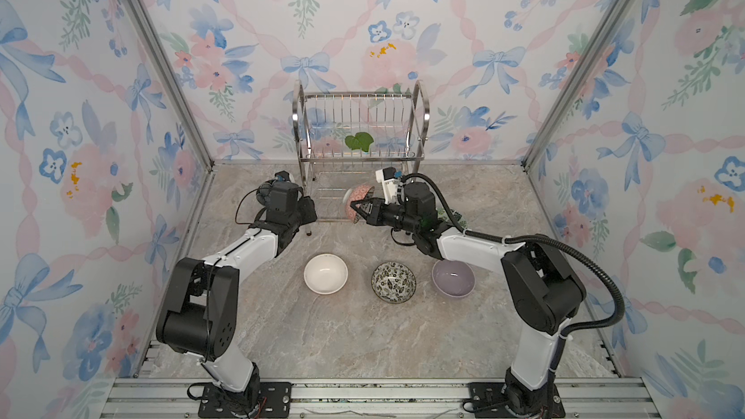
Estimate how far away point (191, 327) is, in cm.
46.8
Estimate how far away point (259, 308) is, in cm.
89.1
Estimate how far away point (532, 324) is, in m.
0.530
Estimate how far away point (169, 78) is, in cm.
96.9
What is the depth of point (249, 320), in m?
0.872
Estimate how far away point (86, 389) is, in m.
0.698
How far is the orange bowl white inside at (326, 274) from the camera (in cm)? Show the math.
Opposite edges: (310, 258), (342, 289)
Physical size ≈ 12.1 cm
Apparent size = √((342 − 310)² + (289 − 258)²) = 45 px
Focal length ≈ 340 px
Depth = focal length × physical size ÷ apparent size = 340 × 12.1 ÷ 45 = 91.4 cm
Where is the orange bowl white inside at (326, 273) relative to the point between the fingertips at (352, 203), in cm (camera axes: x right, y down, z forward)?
-7.2, 19.7, 4.5
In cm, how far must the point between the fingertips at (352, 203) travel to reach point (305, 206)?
12.4
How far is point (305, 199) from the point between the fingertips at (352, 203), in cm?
12.5
